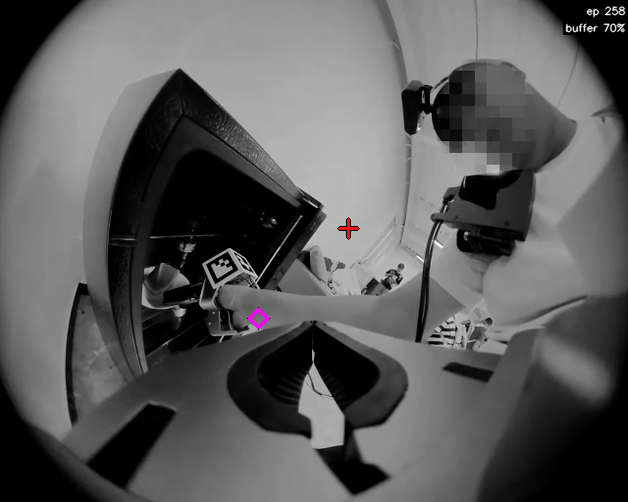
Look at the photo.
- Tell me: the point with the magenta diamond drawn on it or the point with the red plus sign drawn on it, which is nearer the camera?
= point with the magenta diamond drawn on it
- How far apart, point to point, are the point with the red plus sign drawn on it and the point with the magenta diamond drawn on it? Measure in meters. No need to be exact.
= 2.0
